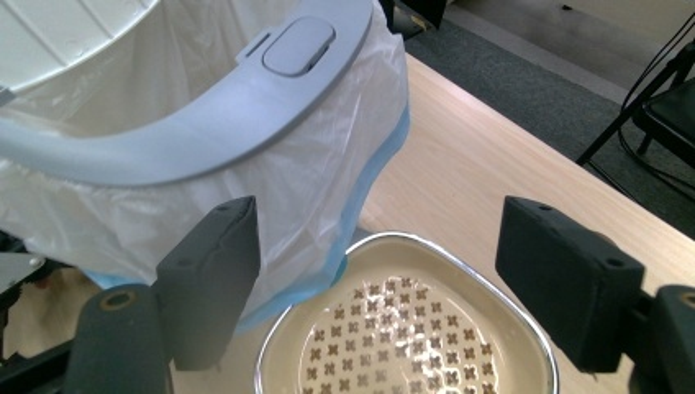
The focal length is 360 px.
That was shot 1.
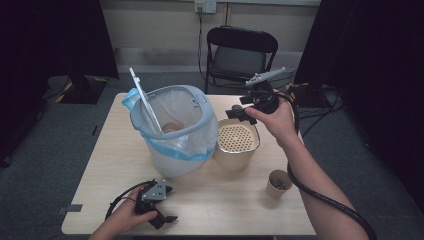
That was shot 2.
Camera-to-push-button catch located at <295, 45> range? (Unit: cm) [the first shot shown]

15.6 centimeters

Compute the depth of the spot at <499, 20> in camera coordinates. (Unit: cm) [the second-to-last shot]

171.9 centimeters

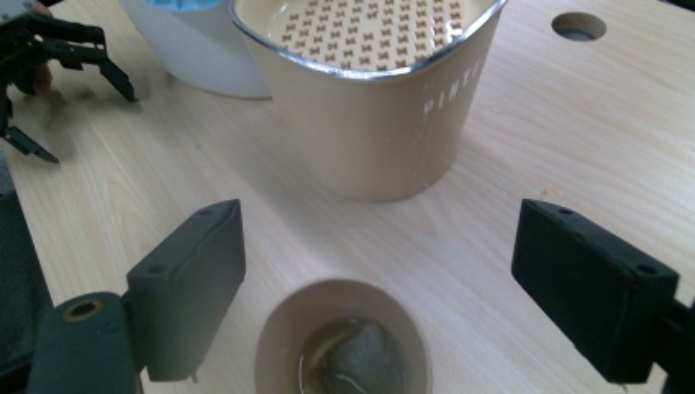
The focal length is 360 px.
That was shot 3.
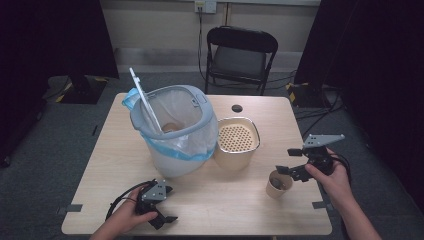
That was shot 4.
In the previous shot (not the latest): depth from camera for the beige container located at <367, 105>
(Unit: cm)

17.9 centimeters

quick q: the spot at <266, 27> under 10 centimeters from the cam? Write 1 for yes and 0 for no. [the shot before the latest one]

0

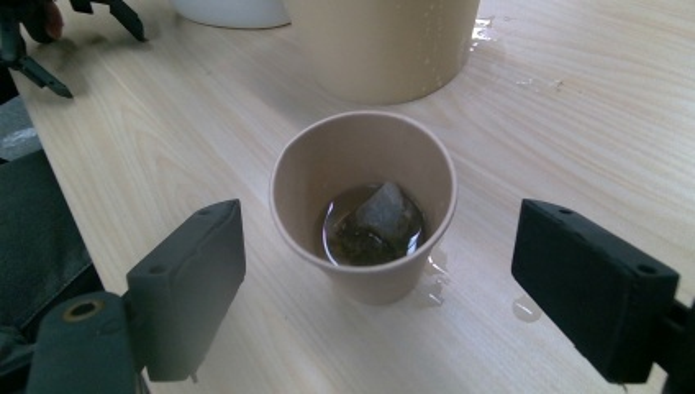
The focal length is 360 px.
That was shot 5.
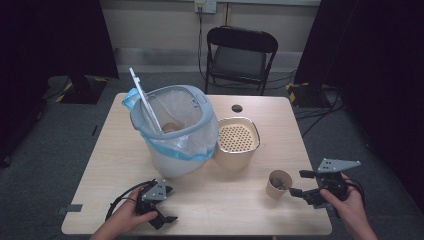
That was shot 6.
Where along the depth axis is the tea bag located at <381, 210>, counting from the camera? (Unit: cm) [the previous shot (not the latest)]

17.7 centimeters

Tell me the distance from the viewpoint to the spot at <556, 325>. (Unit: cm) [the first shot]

7.9 centimeters

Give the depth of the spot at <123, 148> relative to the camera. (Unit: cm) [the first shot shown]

12.9 centimeters

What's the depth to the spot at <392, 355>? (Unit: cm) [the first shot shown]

22.0 centimeters

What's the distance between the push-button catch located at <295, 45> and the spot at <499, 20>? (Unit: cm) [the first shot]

190.8 centimeters

